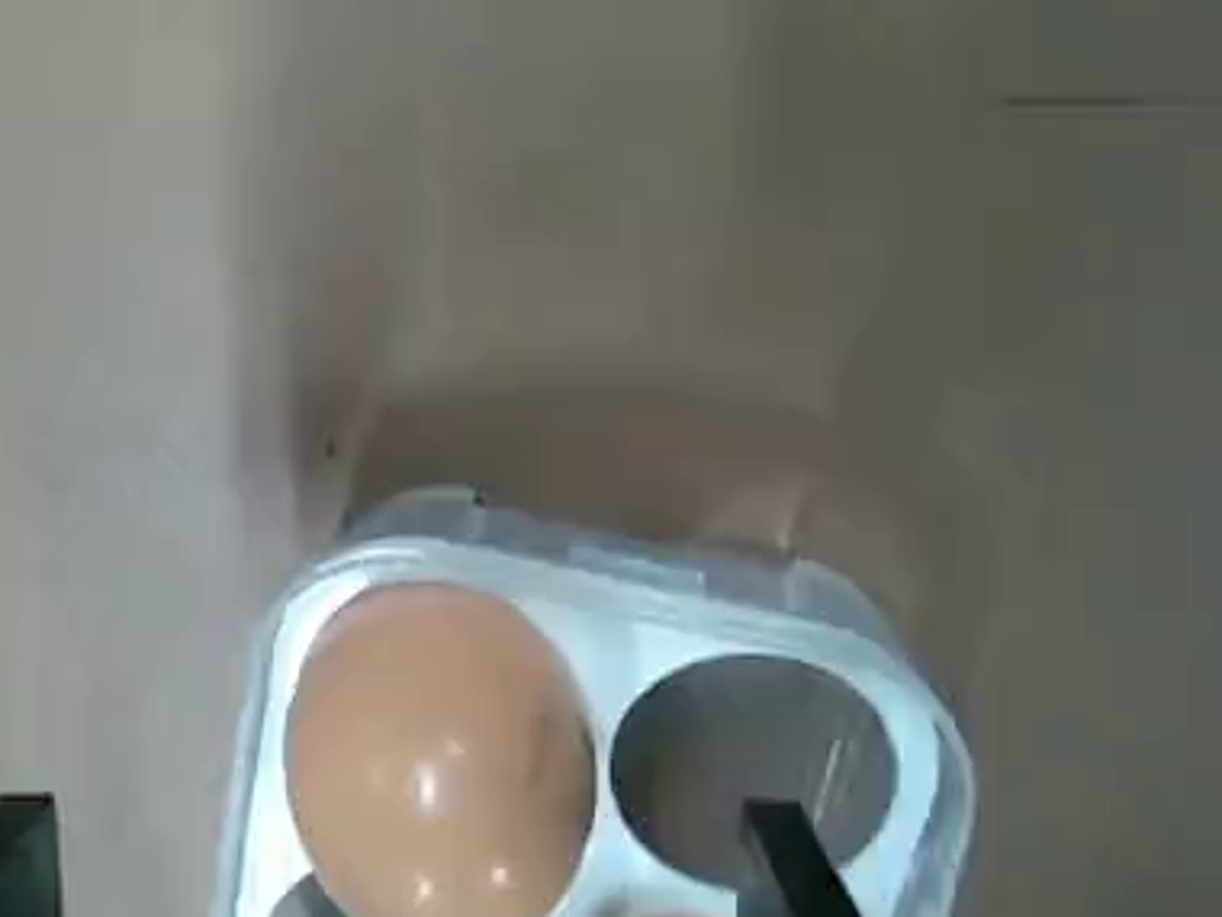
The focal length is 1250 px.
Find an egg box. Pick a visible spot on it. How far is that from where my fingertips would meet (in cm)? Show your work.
Where the fingertips would meet: pixel (405, 828), depth ≈ 15.6 cm
Egg box: pixel (734, 645), depth ≈ 16.7 cm
Forward = object depth − fingertip depth = 16.7 − 15.6 = 1.1 cm
Right of the fingertips ≈ 4.3 cm
Down from the fingertips ≈ -2.1 cm
Straight-line distance = √(forward² + right² + down²) = √(1.1² + 4.3² + (-2.1)²) = 4.9 cm
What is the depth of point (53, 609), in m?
0.22
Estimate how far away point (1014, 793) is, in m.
0.21
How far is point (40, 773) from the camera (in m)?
0.23
